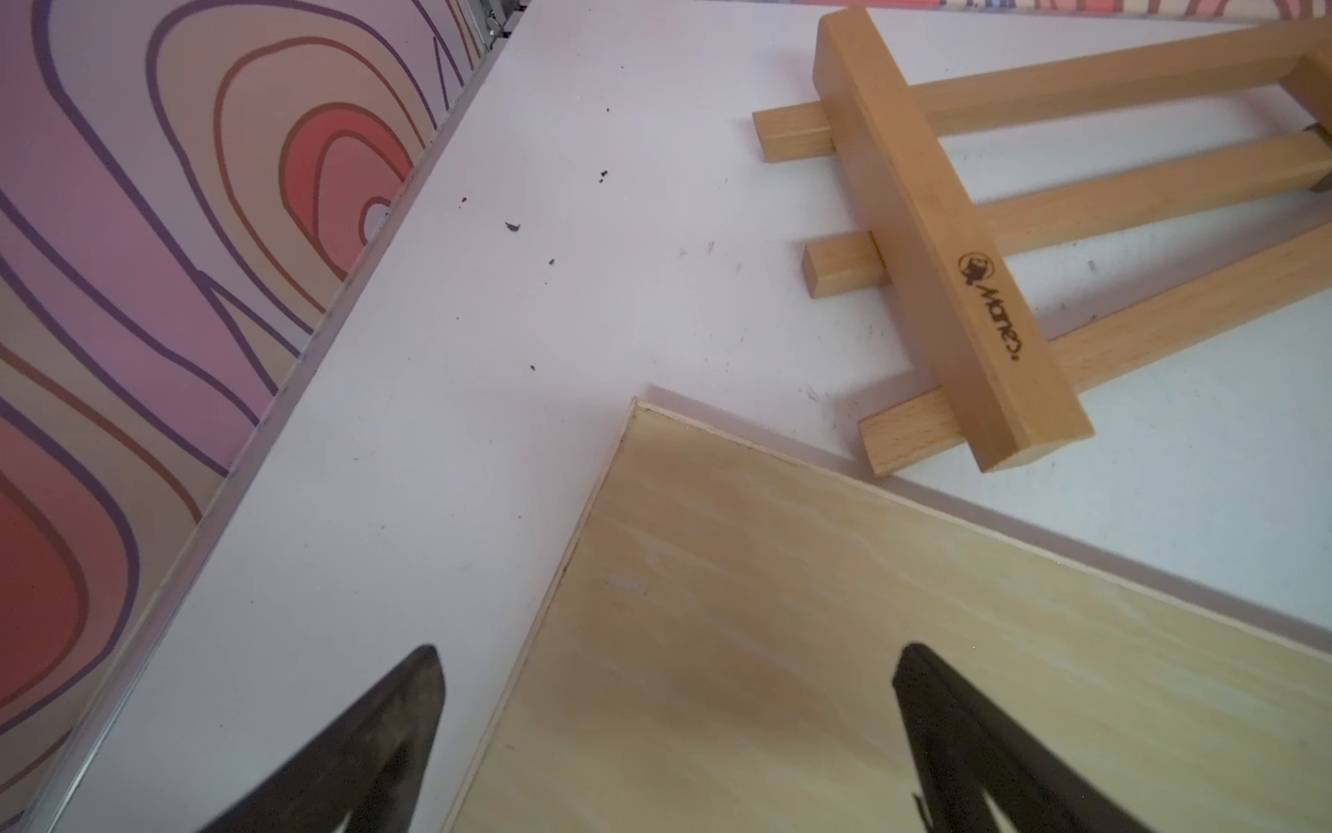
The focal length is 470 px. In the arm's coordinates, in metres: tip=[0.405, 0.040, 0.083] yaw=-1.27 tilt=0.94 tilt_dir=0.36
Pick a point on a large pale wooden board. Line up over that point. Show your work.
Large pale wooden board: at (700, 707)
Spot straight below the gripper: (683, 668)
Offset right in the picture ≈ 0.005 m
Offset up in the picture ≈ -0.010 m
Picture right, in the arm's axes = (cos(yaw), sin(yaw)) = (cos(-1.27), sin(-1.27)) = (0.296, -0.955)
Picture up, in the arm's axes = (-sin(yaw), cos(yaw)) = (0.955, 0.296)
Move = offset right × picture right + offset up × picture up = 0.005 × (0.296, -0.955) + (-0.010) × (0.955, 0.296) = (-0.008, -0.008) m
Target = tip + move = (0.405, 0.040) + (-0.008, -0.008) = (0.397, 0.032) m
Distance to move = √((-0.008)² + (-0.008)²) = 0.011 m
Lined up before moving (within 0.02 m)? 0.011 < 0.02, so yes
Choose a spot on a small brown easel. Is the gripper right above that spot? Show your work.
Small brown easel: at (936, 241)
Spot straight below the gripper: (683, 668)
Offset right in the picture ≈ 0.090 m
Offset up in the picture ≈ 0.120 m
Picture right, in the arm's axes = (cos(yaw), sin(yaw)) = (cos(-1.27), sin(-1.27)) = (0.296, -0.955)
Picture up, in the arm's axes = (-sin(yaw), cos(yaw)) = (0.955, 0.296)
Move = offset right × picture right + offset up × picture up = 0.090 × (0.296, -0.955) + 0.120 × (0.955, 0.296) = (0.141, -0.050) m
Target = tip + move = (0.405, 0.040) + (0.141, -0.050) = (0.546, -0.010) m
Distance to move = √(0.141² + (-0.050)²) = 0.150 m
Lined up (within 0.02 m)? 0.150 ≥ 0.02, so no
